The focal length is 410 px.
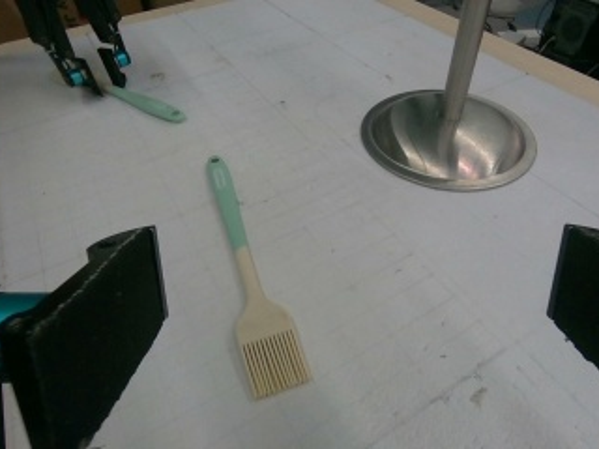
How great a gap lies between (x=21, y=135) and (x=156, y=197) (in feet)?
0.584

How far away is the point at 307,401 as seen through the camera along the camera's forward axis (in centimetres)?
20.4

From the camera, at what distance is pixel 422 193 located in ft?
0.991

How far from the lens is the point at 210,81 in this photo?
441 millimetres

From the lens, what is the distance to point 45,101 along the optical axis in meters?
0.430

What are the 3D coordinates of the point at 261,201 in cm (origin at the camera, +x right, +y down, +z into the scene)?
(-2.8, -1.8, 30.7)

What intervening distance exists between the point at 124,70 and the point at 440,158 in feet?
1.208

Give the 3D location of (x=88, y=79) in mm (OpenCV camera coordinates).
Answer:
(-210, -145, 410)

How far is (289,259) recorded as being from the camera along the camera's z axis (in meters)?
0.268

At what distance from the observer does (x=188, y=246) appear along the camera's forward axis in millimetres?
281

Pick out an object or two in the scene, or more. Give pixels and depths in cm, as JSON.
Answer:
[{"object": "brush", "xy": [251, 285], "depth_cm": 25.0}]

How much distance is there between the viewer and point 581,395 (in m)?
0.196

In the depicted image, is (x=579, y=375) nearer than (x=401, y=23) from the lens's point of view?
Yes

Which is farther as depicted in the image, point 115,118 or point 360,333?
point 115,118

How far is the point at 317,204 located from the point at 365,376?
13.2 centimetres

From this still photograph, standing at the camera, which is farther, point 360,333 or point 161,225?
point 161,225

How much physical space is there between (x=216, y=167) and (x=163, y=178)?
0.044 metres

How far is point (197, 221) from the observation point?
29.6 centimetres
